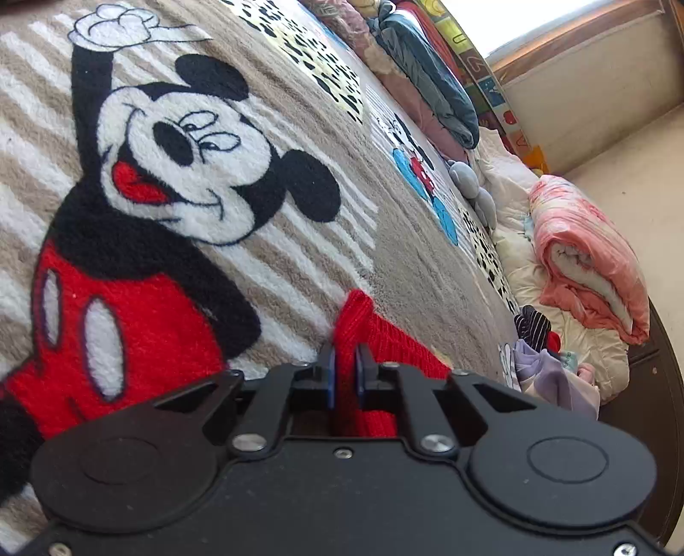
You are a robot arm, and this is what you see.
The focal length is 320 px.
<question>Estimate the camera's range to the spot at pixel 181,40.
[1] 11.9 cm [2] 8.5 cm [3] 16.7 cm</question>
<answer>3</answer>
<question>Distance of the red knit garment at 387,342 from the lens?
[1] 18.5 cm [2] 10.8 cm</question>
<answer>1</answer>
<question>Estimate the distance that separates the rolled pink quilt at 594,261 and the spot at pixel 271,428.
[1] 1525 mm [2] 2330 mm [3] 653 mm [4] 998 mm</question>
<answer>4</answer>
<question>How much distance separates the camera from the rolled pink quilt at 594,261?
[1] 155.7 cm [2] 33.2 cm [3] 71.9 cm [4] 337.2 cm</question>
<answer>3</answer>
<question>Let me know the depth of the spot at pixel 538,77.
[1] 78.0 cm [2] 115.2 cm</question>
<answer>2</answer>
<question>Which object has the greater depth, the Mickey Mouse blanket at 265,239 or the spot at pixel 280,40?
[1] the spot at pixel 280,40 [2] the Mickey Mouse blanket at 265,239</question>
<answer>1</answer>
